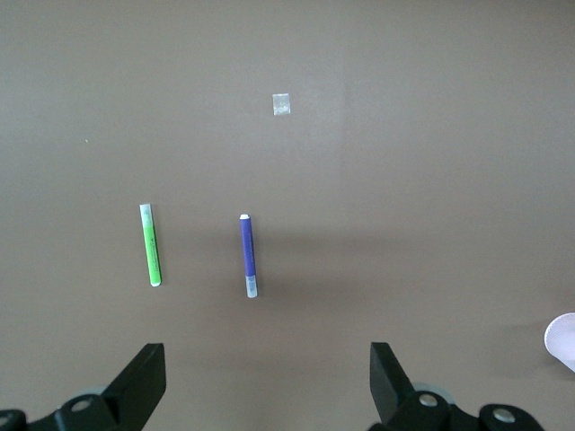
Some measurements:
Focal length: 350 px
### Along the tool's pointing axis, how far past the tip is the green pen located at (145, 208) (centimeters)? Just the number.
37.9

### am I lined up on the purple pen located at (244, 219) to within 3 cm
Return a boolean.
False

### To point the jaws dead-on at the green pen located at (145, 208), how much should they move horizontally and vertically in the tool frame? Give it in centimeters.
21.5 to the left and 4.6 up

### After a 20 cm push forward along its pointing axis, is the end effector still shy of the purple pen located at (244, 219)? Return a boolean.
True

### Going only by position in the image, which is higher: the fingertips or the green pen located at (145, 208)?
The green pen located at (145, 208)

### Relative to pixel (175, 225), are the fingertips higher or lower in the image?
Lower

